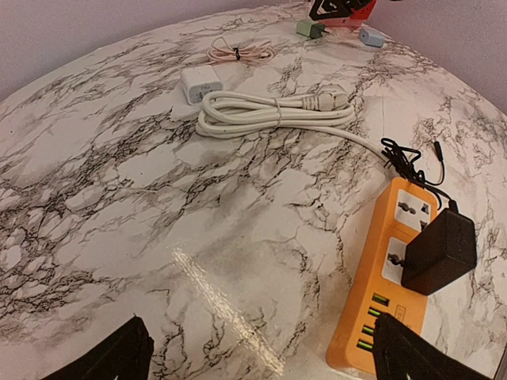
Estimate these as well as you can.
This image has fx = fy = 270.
> Which side of the gripper, from the camera's view, would an incorrect description put the black plug at 440,253 on, left or right?
Left.
> Suppose the picture is shown in a mirror. Does the black plug at 440,253 then appear on the left?
Yes.
> Nudging the orange power strip at 405,207 sideways with fingers on its left side in the camera's view: toward the gripper or away from the gripper?
Away from the gripper.
